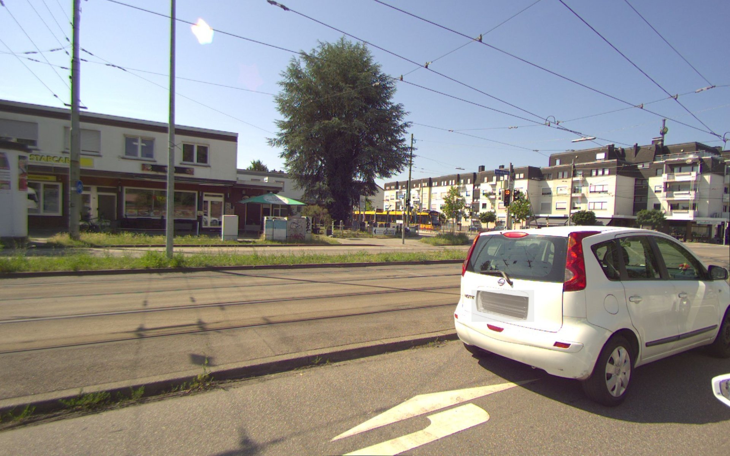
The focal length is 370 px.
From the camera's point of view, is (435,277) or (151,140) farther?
(151,140)

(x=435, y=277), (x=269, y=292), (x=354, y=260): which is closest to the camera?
(x=269, y=292)

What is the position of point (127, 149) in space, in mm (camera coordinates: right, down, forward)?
(-18649, -6058, 29127)

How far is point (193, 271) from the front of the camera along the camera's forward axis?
9.36 metres

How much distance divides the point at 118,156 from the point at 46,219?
5765 mm

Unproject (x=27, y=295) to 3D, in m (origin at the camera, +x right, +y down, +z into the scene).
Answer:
(-5.79, 1.06, 6.36)

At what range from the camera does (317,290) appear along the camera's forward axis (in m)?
7.63

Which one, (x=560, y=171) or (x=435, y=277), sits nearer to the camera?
(x=435, y=277)

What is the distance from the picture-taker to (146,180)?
2574 centimetres

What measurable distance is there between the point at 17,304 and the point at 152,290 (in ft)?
6.20

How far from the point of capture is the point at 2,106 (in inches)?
803

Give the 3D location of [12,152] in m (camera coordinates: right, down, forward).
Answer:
(-14.85, -3.13, 15.67)

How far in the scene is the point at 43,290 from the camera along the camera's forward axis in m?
6.79

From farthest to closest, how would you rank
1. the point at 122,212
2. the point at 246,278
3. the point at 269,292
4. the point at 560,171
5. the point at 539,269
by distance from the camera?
the point at 560,171, the point at 122,212, the point at 246,278, the point at 269,292, the point at 539,269

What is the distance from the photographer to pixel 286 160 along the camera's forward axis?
4082cm

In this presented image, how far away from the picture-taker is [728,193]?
57635 mm

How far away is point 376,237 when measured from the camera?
2806 centimetres

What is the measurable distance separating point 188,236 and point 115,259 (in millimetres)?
11461

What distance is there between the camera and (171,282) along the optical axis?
7946 mm

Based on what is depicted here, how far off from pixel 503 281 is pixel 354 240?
67.9ft

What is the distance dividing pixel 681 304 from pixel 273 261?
9.23 m

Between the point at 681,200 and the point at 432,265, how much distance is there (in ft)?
233
